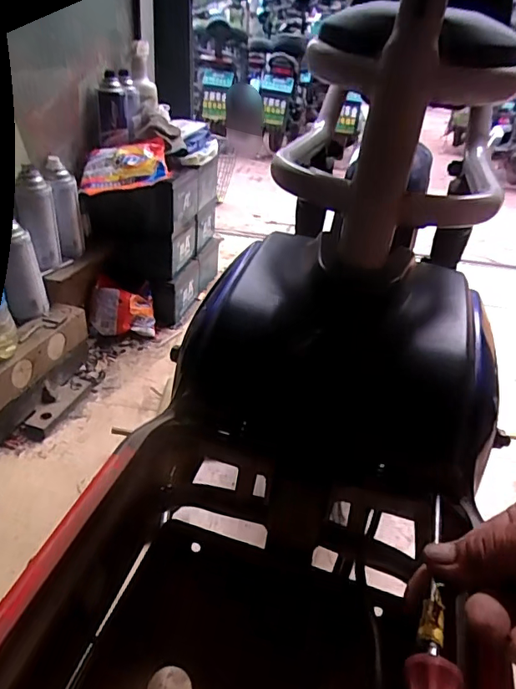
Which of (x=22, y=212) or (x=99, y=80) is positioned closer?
(x=22, y=212)

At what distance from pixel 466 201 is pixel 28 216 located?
688mm

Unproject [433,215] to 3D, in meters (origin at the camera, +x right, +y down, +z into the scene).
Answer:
(0.125, -0.092, 0.354)

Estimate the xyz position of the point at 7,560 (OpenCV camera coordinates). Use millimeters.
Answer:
(-295, 254, 584)

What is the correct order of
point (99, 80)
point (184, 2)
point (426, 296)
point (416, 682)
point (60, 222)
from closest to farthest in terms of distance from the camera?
point (416, 682), point (426, 296), point (60, 222), point (99, 80), point (184, 2)

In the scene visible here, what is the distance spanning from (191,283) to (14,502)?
594mm

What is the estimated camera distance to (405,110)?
0.339 m

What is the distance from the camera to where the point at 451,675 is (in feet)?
0.661

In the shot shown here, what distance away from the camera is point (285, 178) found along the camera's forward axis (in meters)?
0.378

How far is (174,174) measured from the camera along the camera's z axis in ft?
3.049

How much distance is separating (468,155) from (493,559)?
0.388 metres

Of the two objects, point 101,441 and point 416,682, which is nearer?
point 416,682

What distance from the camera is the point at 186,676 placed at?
0.343 m

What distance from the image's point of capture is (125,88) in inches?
39.43

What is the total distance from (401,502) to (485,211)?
0.709 ft

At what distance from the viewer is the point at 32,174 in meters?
0.786

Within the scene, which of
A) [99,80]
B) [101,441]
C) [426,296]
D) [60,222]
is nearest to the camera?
[426,296]

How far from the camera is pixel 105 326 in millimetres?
972

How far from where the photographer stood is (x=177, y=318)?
42.86 inches

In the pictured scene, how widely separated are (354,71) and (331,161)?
0.751 ft

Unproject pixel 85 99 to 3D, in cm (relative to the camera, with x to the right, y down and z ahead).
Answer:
(-33.7, -47.9, 97.1)

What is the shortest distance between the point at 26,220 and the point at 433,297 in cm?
67.8

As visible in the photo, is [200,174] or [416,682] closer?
[416,682]
